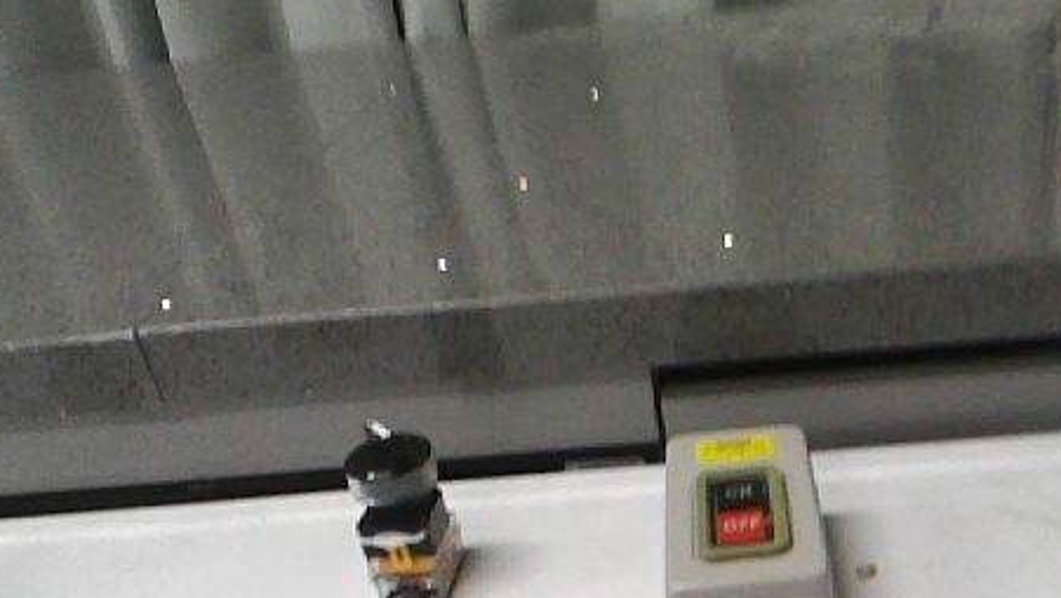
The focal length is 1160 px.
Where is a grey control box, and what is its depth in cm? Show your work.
Location: (744, 540)
Edges: (665, 562), (827, 550)
Size in the image = √((827 - 665)² + (562 - 550)²) = 162 px
Actual size ≈ 5.7 cm
Depth = focal length · actual size / size in the image = 1160 · 5.7 / 162 = 40.8 cm
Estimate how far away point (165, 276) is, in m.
0.576
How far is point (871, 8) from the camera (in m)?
0.992
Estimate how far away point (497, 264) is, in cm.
54.5
